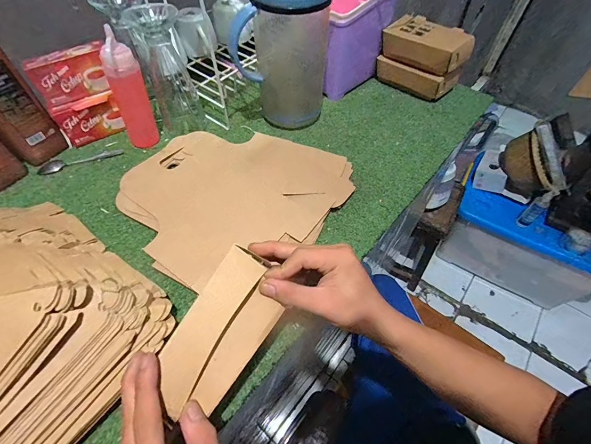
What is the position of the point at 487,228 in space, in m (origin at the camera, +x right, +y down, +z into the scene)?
(0.768, 0.024, 1.221)

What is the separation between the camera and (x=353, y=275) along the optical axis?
0.915 feet

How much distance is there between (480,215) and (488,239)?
0.430 ft

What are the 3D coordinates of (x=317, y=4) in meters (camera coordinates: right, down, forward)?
(0.032, -0.317, 0.443)

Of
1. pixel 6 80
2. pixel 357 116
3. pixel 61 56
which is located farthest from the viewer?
pixel 357 116

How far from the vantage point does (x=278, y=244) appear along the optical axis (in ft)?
0.978

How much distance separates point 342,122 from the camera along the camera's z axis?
597 millimetres

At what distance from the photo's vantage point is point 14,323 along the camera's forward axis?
250mm

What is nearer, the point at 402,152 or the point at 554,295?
the point at 402,152

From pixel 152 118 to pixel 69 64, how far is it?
0.140 metres

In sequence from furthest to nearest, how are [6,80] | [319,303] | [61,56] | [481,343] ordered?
[481,343], [61,56], [6,80], [319,303]

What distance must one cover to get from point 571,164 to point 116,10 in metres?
1.509

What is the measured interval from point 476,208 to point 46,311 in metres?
1.357

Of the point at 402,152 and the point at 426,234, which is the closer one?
the point at 402,152

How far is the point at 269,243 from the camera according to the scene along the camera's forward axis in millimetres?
299

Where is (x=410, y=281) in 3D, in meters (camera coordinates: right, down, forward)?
(0.541, 0.279, 1.433)

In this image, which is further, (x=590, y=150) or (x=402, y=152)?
(x=590, y=150)

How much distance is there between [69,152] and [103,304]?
0.377m

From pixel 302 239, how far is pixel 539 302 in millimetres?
1511

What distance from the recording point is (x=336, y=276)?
10.86 inches

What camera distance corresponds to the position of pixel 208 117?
596 millimetres

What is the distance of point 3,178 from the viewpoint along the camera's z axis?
47.5 centimetres

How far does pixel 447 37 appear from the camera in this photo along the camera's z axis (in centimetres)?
56.7
